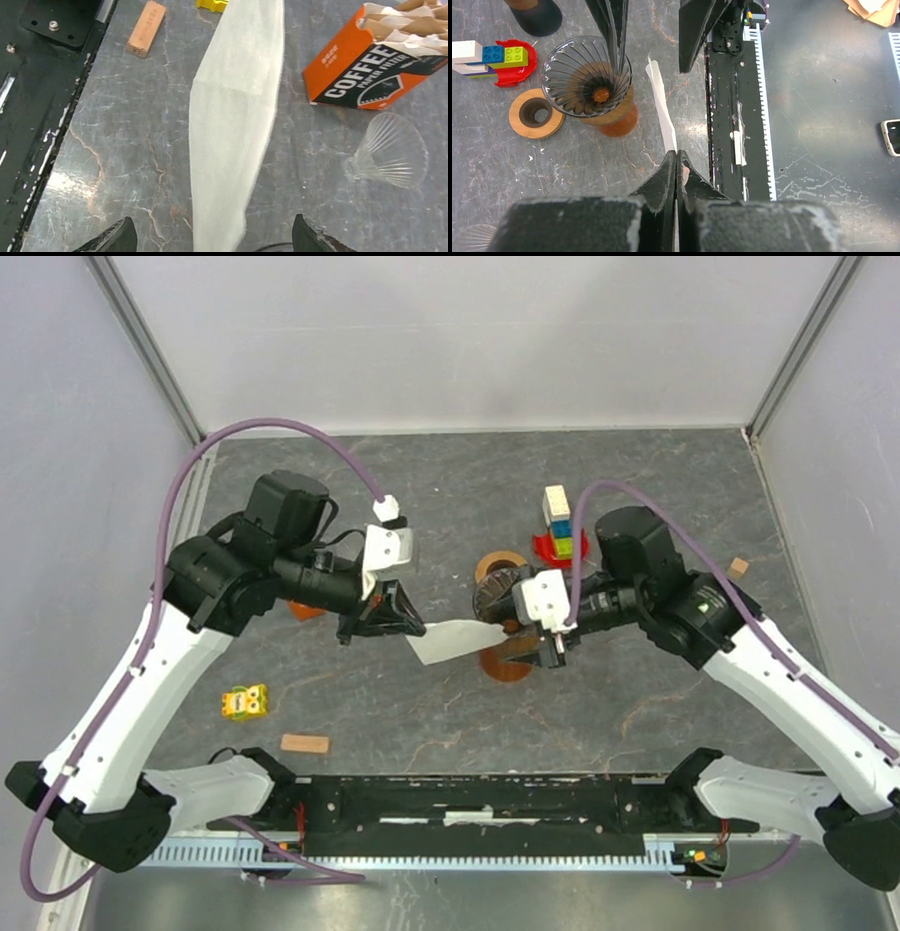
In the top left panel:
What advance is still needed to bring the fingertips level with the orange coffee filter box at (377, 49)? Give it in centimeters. 30.3 cm
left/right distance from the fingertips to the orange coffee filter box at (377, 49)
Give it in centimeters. right by 17.9 cm
